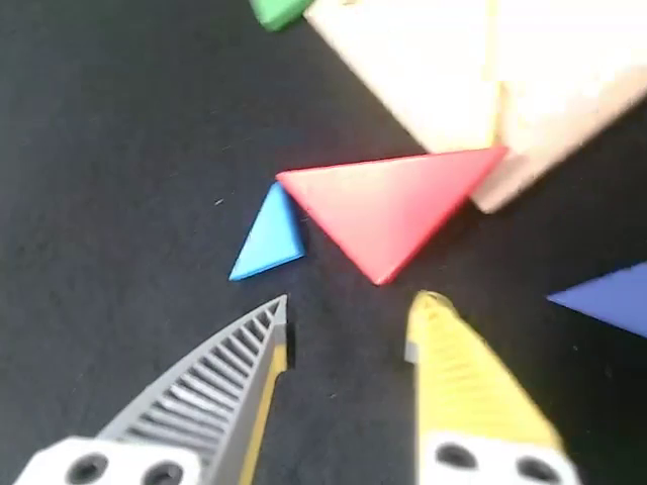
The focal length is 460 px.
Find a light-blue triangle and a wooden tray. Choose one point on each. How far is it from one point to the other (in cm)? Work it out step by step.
Light-blue triangle: pixel (271, 237), depth ≈ 19.7 cm
Wooden tray: pixel (435, 71), depth ≈ 18.4 cm
Offset in the image plane ≈ 9.4 cm
Depth offset = 19.7 - 18.4 = 1.3 cm
Straight-line distance = √(offset in the image plane² + depth offset²) = √(9.4² + 1.3²) = 9.5 cm
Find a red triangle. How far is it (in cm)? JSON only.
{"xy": [389, 202], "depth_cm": 17.5}
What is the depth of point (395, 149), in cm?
18.9
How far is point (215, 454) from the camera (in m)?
0.077
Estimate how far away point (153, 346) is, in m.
0.235
